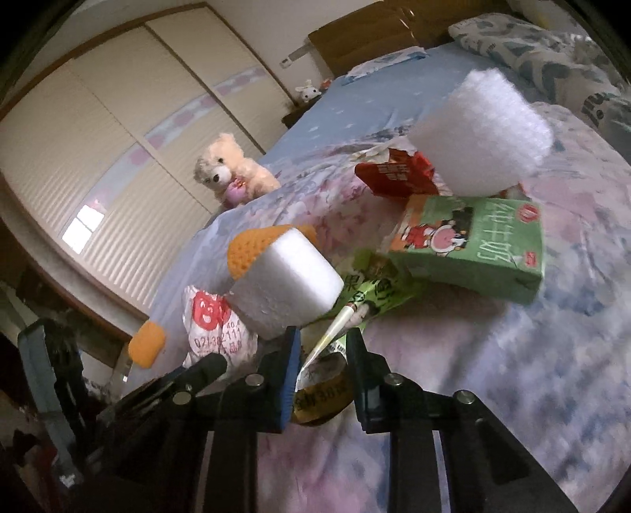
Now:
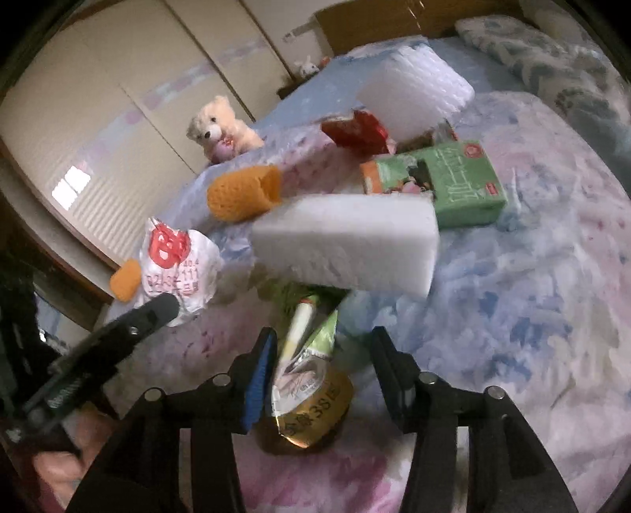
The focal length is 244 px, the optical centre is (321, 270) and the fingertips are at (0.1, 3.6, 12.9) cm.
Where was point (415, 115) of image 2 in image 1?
[488, 167]
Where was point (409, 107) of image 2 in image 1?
[480, 158]
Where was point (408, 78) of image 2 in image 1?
[478, 119]
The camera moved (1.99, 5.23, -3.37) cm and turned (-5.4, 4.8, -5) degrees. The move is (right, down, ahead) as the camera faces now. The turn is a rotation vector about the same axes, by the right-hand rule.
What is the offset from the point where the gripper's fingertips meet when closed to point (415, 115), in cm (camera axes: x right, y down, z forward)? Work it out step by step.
Same point in image 1: (488, 167)
Lens distortion: too large to triangulate
Estimated depth ≈ 12.8 cm
Right of the camera ≈ 6.3 cm
Down from the camera ≈ -10.3 cm
Offset = (right, down, depth) − fingertips = (6.3, -10.3, 12.8) − (0.1, 3.6, 12.9) = (6.2, -13.9, -0.1) cm
Between the fingers? no
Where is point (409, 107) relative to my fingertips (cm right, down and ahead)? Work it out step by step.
Same point in image 1: (480, 158)
Lens distortion: too large to triangulate
Estimated depth ≈ 12.5 cm
Right of the camera ≈ 5.7 cm
Down from the camera ≈ -10.6 cm
Offset = (right, down, depth) − fingertips = (5.7, -10.6, 12.5) − (0.1, 3.6, 12.9) = (5.6, -14.2, -0.4) cm
Between the fingers? no
